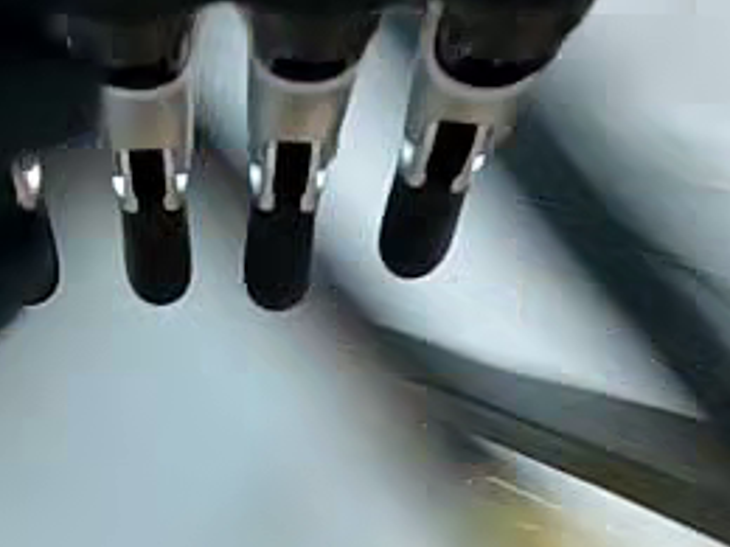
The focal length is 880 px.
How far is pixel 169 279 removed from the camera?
201 millimetres

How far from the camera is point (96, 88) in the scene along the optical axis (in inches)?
2.74

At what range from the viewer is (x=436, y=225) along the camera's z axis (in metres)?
0.185

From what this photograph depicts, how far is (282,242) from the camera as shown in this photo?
0.195 m

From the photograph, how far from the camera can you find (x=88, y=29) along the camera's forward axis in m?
0.099

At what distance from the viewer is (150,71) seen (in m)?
0.141
